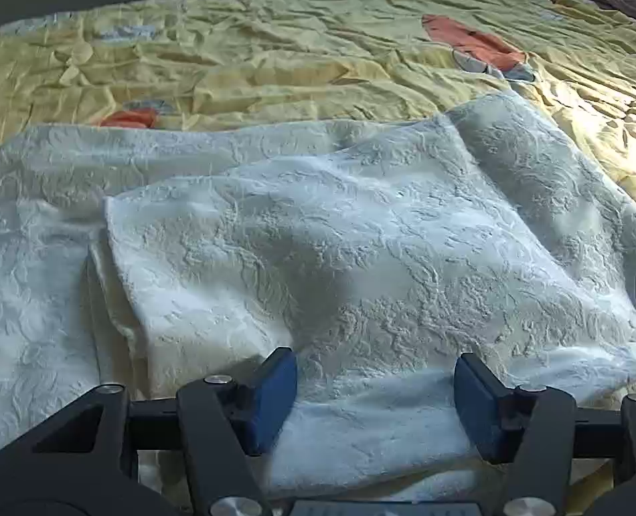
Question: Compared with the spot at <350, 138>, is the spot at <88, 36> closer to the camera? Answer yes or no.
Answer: No.

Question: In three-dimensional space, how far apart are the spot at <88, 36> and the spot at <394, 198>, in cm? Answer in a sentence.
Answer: As the crow flies, the spot at <88, 36> to the spot at <394, 198> is 42.8cm.

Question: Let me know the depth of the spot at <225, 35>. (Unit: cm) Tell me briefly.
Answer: The camera is separated from the spot at <225, 35> by 44.0cm.

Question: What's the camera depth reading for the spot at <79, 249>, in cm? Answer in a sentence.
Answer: The photo places the spot at <79, 249> at a depth of 20.4cm.

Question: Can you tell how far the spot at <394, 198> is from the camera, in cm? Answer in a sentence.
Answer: The camera's distance to the spot at <394, 198> comes out to 20.7cm.

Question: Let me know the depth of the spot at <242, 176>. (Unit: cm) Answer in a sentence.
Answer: Looking through the camera, the spot at <242, 176> is about 21.0cm away.

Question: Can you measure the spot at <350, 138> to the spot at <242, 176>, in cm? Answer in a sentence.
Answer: The vector from the spot at <350, 138> to the spot at <242, 176> has a length of 7.4cm.

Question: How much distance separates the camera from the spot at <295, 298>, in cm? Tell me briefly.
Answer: Measured from the camera, the spot at <295, 298> is 17.2cm away.

